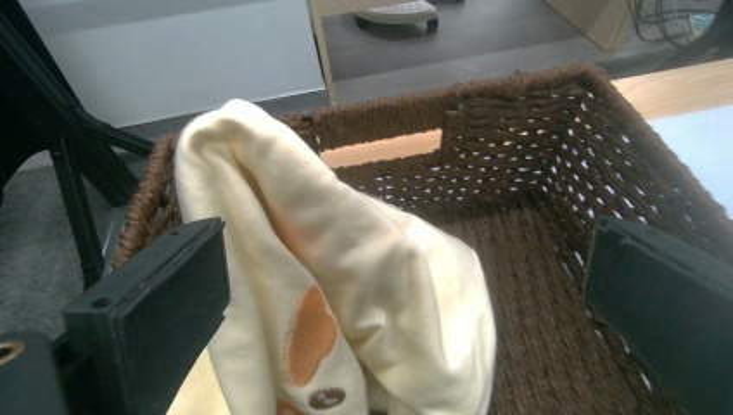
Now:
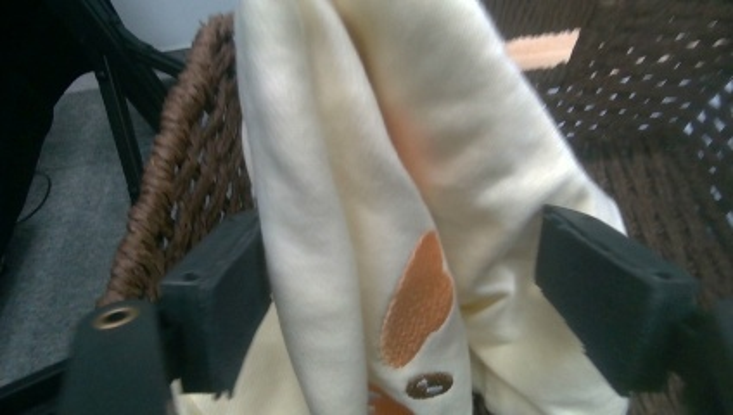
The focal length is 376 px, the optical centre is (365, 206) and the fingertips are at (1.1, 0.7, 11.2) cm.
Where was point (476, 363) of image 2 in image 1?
[378, 387]
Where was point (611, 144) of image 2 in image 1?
[492, 203]
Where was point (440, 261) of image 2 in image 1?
[324, 306]
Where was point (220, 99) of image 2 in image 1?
[171, 197]
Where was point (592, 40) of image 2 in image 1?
[450, 135]
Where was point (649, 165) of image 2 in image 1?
[521, 217]
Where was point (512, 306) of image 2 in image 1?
[388, 336]
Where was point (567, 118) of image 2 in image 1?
[453, 187]
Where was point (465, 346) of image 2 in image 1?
[358, 370]
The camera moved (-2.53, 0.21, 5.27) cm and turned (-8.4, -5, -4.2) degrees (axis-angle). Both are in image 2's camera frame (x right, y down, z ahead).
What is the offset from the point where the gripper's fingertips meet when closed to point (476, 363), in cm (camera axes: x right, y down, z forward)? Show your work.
Same point in image 1: (378, 387)
Lens distortion: small
Corrected for the turn = (378, 387) rotated by (8.4, 5, 4.2) degrees = (399, 325)
Parallax in x = 399 - 476 = -77 px
Pixels from centre = 399 - 365 = 34 px
Depth = (focal length * move right - pixels from centre * move ahead) / parallax = (376 * (-2.53) - 34 * 5.27) / (-77) = (-951.28 - 179.18) / (-77) = -1130.46 / (-77) = 14.7 cm
Right of the camera = (x - centre x) * depth / focal length = (476 - 365) * 14.7 / 376 = 4.3 cm
Down from the camera = (y - centre y) * depth / focal length = (363 - 206) * 14.7 / 376 = 6.1 cm
From the fingertips = (right, down, depth) - fingertips = (4.3, 6.1, 14.7) - (1.1, 0.7, 11.2) = (3.2, 5.4, 3.5) cm
Between the fingers? no
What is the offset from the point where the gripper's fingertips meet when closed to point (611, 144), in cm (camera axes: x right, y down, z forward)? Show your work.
Same point in image 1: (492, 203)
Lens distortion: small
Corrected for the turn = (492, 203) rotated by (8.4, 5, 4.2) degrees = (533, 157)
Parallax in x = 533 - 611 = -78 px
Pixels from centre = 533 - 365 = 168 px
Depth = (focal length * move right - pixels from centre * move ahead) / parallax = (376 * (-2.53) - 168 * 5.27) / (-78) = (-951.28 - 885.36) / (-78) = -1836.64 / (-78) = 23.5 cm
Right of the camera: about 15.5 cm
Down from the camera: about -4.0 cm
From the fingertips = (right, down, depth) - fingertips = (15.5, -4.0, 23.5) - (1.1, 0.7, 11.2) = (14.4, -4.7, 12.3) cm
Between the fingers? no
